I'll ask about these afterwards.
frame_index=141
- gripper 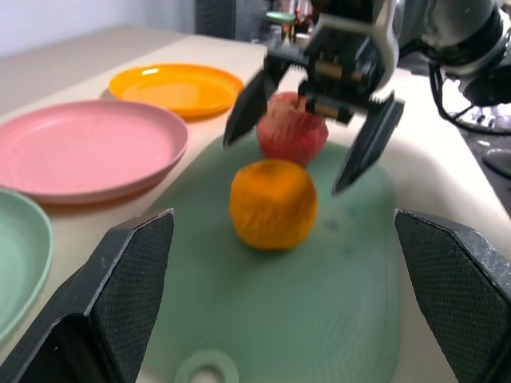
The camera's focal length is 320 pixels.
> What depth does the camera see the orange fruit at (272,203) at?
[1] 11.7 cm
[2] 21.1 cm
[2] 21.1 cm
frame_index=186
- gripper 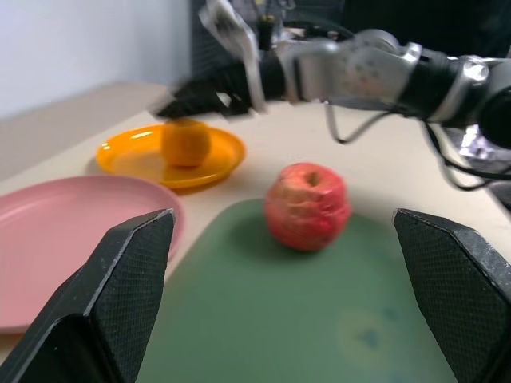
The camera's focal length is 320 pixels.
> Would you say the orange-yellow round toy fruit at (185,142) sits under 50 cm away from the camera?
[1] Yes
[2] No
[1] Yes
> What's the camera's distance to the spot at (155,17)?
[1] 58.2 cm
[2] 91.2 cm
[2] 91.2 cm
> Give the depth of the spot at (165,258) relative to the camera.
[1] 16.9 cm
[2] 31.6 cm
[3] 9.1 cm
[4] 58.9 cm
[3] 9.1 cm
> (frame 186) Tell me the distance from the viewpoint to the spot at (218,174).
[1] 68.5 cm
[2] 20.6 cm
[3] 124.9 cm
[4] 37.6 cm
[4] 37.6 cm
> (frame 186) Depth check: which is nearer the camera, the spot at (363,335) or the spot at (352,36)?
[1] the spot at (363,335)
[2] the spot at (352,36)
[1] the spot at (363,335)
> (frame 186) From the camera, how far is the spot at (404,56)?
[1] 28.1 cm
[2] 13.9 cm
[1] 28.1 cm
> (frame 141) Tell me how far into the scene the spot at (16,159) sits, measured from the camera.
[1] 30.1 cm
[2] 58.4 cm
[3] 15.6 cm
[1] 30.1 cm
